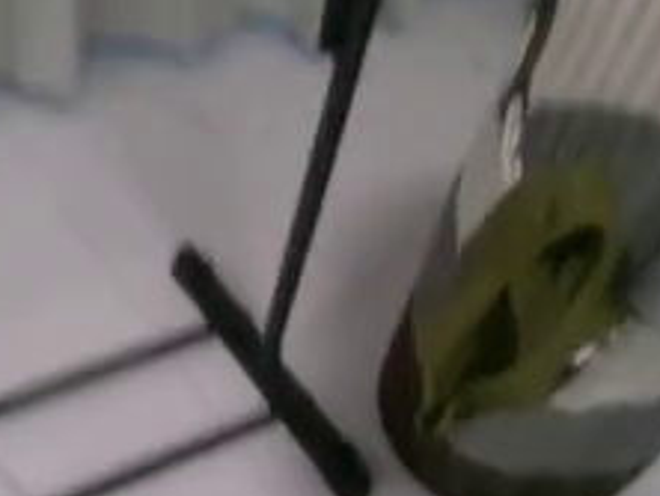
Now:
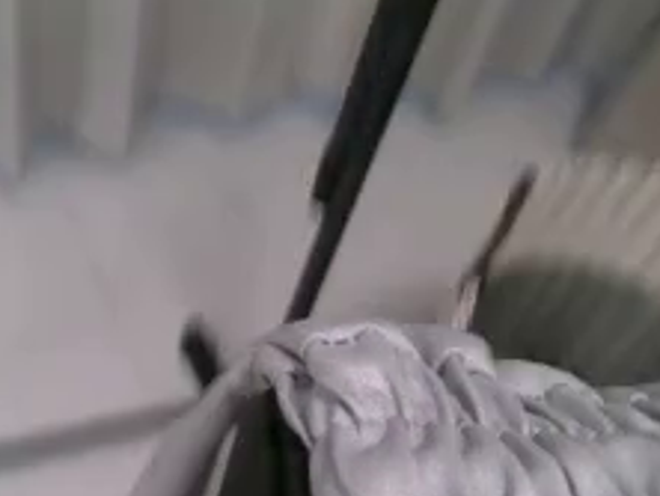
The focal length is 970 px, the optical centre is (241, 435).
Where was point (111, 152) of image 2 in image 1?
[60, 94]
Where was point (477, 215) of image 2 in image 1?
[448, 111]
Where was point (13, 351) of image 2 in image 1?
out of view
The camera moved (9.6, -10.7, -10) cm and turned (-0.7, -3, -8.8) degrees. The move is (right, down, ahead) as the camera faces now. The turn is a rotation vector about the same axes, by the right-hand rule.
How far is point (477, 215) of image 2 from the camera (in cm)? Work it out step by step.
In image 1: (448, 111)
Lens distortion: small
Corrected for the turn = (448, 111) rotated by (0.7, 3, 8.8) degrees = (552, 133)
Shift in y = 133 - 215 = -82 px
Pixels from centre = 133 - 435 = -302 px
Depth = (focal length × move down - pixels from centre × move ahead) / shift = (970 × (-10.7) - (-302) × (-10)) / (-82) = (-10379 - 3020) / (-82) = -13399 / (-82) = 163.4 cm
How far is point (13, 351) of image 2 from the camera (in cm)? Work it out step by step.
In image 1: out of view, so can't triangulate
Estimated depth ≈ 128.1 cm
